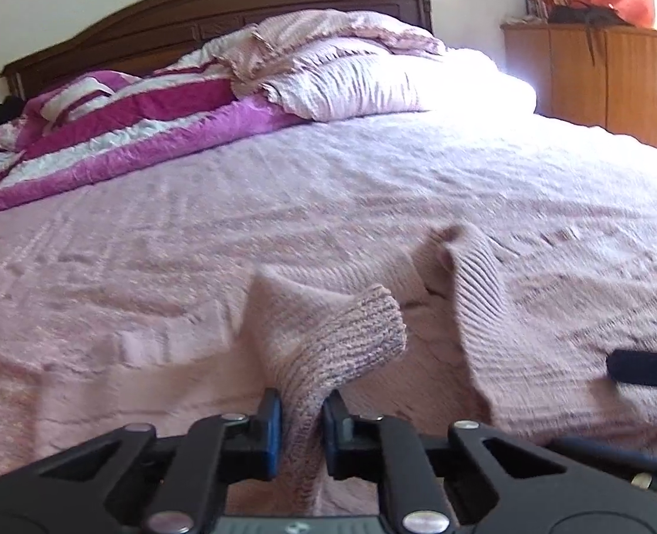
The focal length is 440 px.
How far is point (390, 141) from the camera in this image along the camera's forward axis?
2.901 feet

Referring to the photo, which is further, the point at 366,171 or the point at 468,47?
the point at 468,47

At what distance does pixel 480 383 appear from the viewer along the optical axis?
0.541 ft

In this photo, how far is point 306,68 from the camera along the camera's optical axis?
1163 millimetres

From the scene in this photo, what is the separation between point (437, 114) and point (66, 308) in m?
1.14

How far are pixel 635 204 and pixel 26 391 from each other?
667mm

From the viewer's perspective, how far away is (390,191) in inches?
22.16

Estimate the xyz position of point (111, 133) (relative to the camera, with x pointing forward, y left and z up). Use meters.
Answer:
(1.354, 0.755, 0.481)

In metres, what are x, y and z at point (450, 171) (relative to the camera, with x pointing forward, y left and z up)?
(0.633, -0.184, 0.145)

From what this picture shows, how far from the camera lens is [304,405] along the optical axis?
0.12 metres

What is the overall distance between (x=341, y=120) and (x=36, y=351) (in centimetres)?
107.9

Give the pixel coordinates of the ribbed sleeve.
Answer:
[339,352]

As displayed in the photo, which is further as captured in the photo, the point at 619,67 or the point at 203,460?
the point at 619,67

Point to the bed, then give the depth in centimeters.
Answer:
(116, 282), 41.0 centimeters

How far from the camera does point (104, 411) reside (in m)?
0.21

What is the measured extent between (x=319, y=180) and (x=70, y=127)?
127.8 centimetres

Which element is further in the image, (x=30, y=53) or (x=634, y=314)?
(x=30, y=53)

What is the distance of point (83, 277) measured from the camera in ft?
1.45

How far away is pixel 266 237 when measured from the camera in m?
0.44
